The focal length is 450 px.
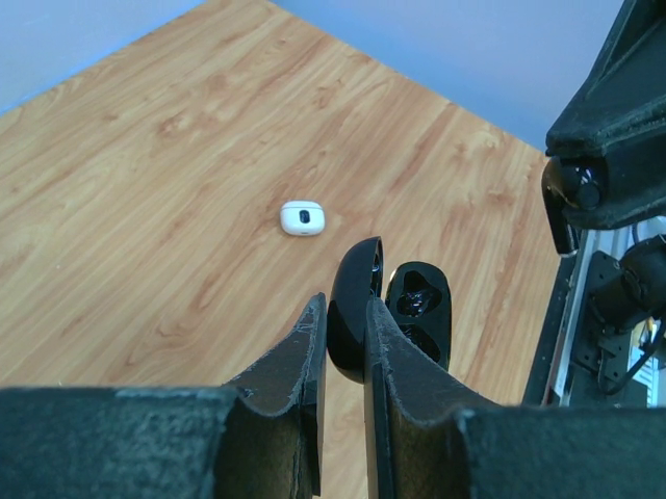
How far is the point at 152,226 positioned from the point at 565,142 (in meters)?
0.49

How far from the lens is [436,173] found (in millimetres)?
671

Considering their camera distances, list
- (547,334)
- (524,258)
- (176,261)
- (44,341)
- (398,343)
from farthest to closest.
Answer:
(524,258) → (547,334) → (176,261) → (44,341) → (398,343)

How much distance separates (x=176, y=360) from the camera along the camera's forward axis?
446 mm

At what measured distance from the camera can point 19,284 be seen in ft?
1.49

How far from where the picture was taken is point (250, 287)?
0.51 meters

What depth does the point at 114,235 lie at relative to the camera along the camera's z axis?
1.657ft

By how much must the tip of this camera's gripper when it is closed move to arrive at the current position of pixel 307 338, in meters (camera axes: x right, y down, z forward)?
(-0.011, 0.002, -0.044)

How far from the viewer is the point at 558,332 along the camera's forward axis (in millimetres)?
563

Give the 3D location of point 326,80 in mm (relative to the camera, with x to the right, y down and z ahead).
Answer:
(-11, -274, 731)

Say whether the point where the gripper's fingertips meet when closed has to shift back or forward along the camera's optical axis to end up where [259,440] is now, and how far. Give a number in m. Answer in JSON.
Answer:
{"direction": "back", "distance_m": 0.105}

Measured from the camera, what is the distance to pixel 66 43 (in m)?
0.59

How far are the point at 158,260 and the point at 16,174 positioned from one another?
0.20m

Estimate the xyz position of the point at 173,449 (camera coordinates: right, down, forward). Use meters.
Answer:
(-0.011, 0.014, 0.032)

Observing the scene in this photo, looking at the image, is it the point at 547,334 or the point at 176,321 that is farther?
the point at 547,334

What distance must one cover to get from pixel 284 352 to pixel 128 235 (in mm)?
467

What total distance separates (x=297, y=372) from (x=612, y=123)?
0.09 m

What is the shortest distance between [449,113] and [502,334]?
0.40 m

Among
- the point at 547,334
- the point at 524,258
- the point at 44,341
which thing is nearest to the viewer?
the point at 44,341

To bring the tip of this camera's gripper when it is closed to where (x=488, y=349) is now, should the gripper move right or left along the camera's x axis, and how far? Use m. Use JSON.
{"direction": "right", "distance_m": 0.180}

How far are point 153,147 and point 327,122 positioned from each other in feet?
0.82

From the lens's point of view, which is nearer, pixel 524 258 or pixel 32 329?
pixel 32 329

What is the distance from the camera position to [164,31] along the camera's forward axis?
0.71 meters

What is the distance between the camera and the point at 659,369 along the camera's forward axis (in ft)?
1.84

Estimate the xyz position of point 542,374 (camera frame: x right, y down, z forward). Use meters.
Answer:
(0.252, 0.150, 0.526)

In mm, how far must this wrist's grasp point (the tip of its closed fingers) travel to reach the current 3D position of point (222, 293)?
369

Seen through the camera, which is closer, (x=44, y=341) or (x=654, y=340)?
(x=44, y=341)
